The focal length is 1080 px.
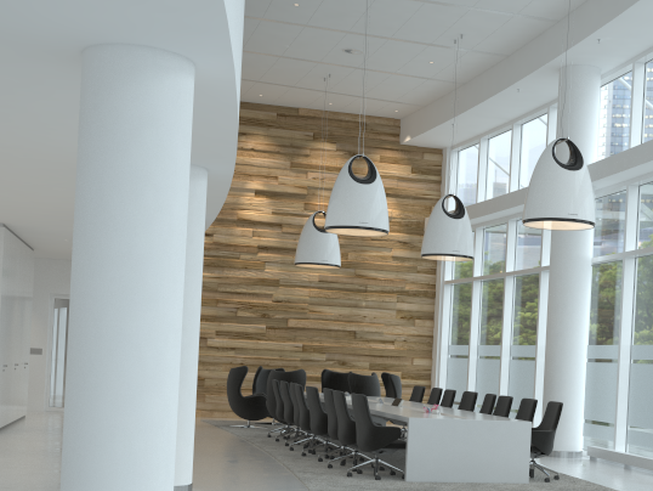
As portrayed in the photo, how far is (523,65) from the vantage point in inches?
709

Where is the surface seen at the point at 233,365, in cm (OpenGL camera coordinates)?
(-196, -254, -2298)

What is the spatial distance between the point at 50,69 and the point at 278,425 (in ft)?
46.9

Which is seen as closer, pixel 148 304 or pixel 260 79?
pixel 148 304

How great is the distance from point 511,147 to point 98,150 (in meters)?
15.3

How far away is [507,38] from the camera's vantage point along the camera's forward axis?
17.8 metres

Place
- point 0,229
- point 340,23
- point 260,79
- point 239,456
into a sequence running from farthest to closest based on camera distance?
point 260,79 → point 340,23 → point 0,229 → point 239,456

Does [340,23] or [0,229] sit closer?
[0,229]

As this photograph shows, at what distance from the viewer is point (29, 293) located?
20039mm

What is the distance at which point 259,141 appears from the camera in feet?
77.1

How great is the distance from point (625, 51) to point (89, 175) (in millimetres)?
11512

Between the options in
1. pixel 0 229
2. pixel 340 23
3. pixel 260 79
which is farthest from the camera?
pixel 260 79

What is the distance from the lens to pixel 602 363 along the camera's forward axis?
16740 millimetres

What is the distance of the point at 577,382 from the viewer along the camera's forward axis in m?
16.4

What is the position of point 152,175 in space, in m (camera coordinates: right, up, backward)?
(-1.00, 0.39, -6.45)

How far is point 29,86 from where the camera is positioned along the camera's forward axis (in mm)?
7737

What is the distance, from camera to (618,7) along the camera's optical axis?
14.6 m

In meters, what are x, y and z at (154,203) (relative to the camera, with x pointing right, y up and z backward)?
(-0.99, 0.23, -6.45)

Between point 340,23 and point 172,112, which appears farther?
point 340,23

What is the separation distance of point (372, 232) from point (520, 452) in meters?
3.89

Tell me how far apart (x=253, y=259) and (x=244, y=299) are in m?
0.87

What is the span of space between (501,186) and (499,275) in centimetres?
188

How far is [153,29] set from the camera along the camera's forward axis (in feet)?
20.3
